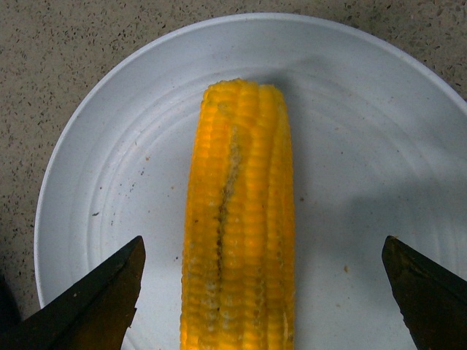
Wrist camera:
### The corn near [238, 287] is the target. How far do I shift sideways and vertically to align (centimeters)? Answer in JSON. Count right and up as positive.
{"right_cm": -0.6, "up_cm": -1.7}

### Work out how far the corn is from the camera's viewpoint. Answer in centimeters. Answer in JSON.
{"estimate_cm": 10.4}

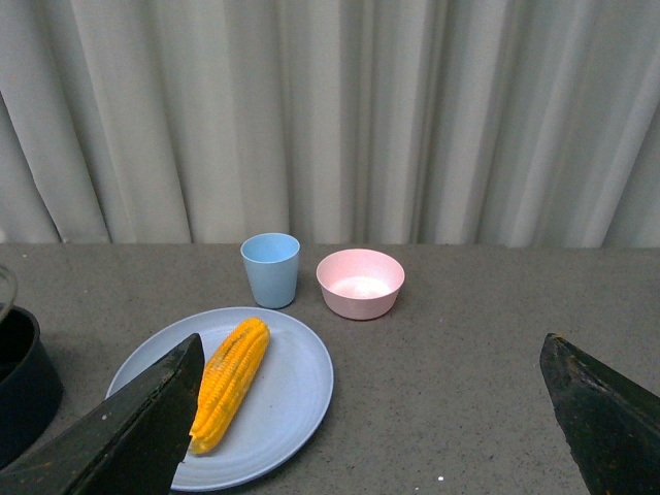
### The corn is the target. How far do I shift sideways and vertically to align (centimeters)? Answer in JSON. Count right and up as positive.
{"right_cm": -10.7, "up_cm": -23.2}

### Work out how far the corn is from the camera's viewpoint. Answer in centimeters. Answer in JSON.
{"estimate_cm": 40.1}

